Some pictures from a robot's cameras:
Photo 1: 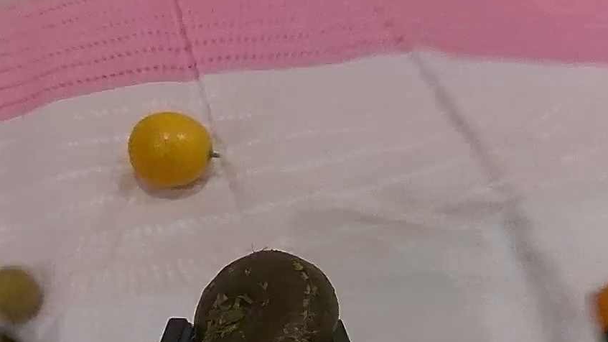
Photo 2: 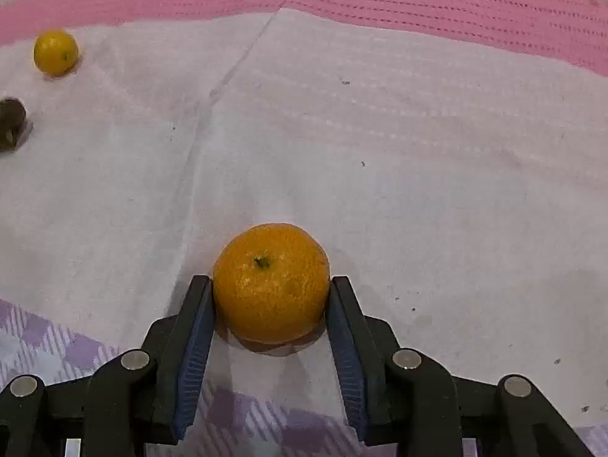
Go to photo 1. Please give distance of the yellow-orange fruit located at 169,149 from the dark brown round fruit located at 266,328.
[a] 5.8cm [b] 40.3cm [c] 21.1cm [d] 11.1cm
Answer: d
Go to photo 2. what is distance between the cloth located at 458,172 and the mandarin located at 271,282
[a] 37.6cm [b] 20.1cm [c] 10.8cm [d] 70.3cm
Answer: c
